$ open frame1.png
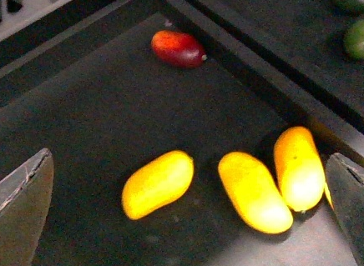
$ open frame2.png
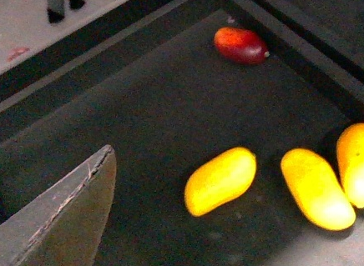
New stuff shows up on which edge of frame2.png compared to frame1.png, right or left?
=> Left.
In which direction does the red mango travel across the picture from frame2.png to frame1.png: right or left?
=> Left.
